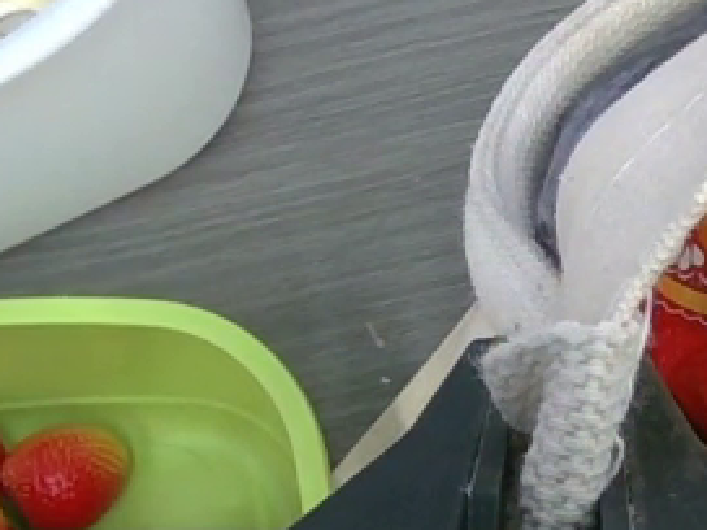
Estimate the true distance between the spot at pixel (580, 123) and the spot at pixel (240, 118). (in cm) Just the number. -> 33.9
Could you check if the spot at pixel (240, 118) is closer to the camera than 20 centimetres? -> nope
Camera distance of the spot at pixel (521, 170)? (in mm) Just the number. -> 138
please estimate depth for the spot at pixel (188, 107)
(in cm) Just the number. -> 42.6
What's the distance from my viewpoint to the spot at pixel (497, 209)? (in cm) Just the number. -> 13.5
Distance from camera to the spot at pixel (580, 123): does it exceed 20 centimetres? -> nope
